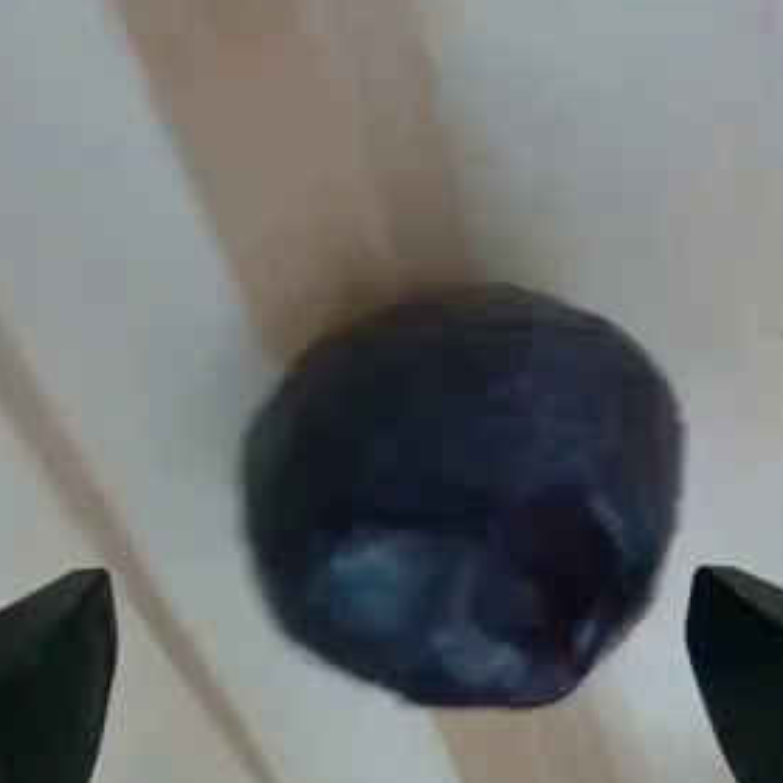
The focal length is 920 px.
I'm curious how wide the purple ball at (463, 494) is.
Approx. 5.8 centimeters
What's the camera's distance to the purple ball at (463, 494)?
Approx. 10.9 centimeters
